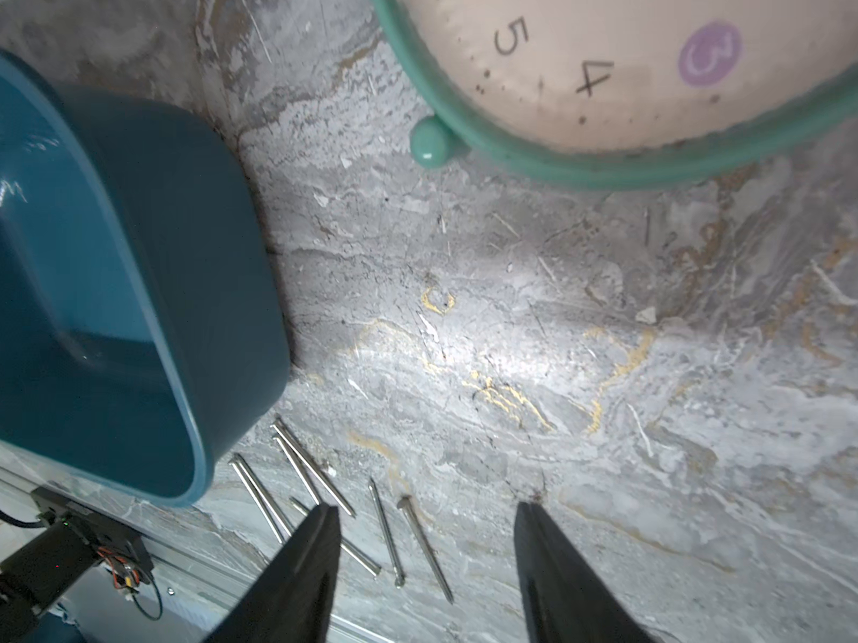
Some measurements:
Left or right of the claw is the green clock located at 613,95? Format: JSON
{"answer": "right"}
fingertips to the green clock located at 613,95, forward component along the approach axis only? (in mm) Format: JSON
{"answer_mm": 32}
